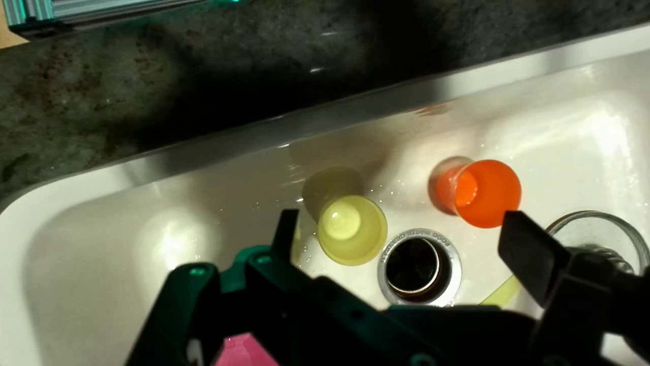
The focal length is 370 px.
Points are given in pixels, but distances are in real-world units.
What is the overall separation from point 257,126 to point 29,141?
0.149m

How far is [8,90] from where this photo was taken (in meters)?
0.246

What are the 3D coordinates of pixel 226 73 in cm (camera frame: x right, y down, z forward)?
(-6.9, -7.6, 25.4)

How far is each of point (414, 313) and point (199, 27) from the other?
23.7 cm

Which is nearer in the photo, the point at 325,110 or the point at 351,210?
the point at 325,110

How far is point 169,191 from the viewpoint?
44.3 centimetres

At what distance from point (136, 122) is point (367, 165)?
0.291 m

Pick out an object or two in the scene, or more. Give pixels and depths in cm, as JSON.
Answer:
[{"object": "tapered orange plastic cup", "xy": [482, 193], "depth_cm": 47.7}, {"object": "rounded cream sink", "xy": [92, 265], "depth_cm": 37.8}, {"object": "tapered yellow plastic cup", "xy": [355, 233], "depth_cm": 40.3}]

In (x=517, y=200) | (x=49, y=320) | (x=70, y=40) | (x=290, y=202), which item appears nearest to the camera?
(x=70, y=40)

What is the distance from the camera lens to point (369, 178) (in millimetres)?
481

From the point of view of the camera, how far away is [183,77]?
252 millimetres

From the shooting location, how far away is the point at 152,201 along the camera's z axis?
436mm

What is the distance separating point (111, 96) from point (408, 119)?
1.107 feet

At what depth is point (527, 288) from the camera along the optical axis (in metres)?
0.139

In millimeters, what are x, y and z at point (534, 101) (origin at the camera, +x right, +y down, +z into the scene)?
(257, -104, 465)

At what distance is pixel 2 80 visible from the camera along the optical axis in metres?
0.245

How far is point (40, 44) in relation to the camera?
0.247 metres

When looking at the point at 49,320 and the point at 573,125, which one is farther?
the point at 573,125
